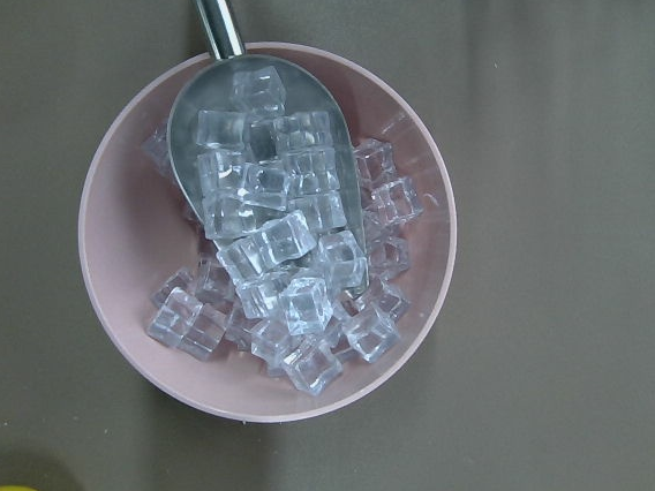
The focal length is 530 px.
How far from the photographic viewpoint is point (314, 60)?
0.932ft

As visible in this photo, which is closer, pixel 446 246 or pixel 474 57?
pixel 446 246

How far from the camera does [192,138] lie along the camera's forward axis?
28.8 cm

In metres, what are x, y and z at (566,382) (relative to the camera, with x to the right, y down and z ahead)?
(0.165, 0.094, 0.370)

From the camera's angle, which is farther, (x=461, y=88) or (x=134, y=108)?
(x=461, y=88)

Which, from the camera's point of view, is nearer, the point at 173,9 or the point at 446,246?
the point at 446,246

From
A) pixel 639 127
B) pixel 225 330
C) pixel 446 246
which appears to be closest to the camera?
pixel 446 246

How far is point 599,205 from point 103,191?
0.321 m

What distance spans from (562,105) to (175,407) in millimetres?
344

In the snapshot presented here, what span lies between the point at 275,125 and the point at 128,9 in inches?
7.12

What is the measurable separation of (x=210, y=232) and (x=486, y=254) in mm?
192

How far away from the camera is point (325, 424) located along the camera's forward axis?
0.375m

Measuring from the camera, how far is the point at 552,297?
0.370 meters

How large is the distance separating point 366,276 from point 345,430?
14.2cm

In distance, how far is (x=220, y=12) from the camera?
0.256m

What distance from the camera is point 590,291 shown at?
36.9 cm

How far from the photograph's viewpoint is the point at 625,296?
1.210 feet

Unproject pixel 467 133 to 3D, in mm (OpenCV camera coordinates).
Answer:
(98, -79, 372)

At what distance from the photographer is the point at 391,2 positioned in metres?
0.375

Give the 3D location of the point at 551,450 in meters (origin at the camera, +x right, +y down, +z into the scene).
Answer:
(0.154, 0.141, 0.370)

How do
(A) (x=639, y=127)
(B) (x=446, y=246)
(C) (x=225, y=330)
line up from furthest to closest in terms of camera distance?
(A) (x=639, y=127) > (C) (x=225, y=330) > (B) (x=446, y=246)

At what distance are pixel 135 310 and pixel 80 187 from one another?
0.417 ft

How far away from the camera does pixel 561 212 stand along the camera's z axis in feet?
1.214
